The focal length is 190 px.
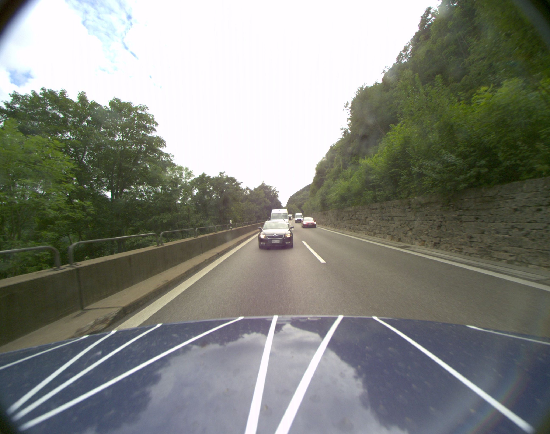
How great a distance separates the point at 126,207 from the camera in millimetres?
15252

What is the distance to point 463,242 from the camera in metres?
6.41

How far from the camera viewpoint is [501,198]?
5.58 meters

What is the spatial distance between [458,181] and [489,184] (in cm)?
79

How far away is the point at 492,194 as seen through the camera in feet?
19.2

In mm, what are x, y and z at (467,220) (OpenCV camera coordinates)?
(6396, 61, 6437)

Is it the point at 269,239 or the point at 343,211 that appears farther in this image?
the point at 343,211

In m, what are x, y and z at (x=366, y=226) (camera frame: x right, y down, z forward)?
(6.55, 0.55, 13.99)

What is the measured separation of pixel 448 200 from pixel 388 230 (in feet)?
12.9

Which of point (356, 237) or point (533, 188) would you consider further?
point (356, 237)

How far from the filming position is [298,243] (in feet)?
39.7

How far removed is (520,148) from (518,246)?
8.97 feet

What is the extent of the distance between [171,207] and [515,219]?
18727mm

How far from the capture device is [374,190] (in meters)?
13.9

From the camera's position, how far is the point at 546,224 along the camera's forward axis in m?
4.53

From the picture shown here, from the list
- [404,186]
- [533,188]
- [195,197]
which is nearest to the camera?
[533,188]

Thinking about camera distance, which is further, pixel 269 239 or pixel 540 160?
pixel 269 239

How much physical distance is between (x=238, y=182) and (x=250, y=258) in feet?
73.1

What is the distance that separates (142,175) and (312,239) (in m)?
14.6

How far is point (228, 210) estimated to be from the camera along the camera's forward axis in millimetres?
31712

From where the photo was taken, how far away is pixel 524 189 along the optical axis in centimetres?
510

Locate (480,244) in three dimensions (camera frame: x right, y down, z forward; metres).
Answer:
(6.24, 0.78, 5.89)

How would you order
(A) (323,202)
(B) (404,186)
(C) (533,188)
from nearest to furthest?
(C) (533,188) → (B) (404,186) → (A) (323,202)
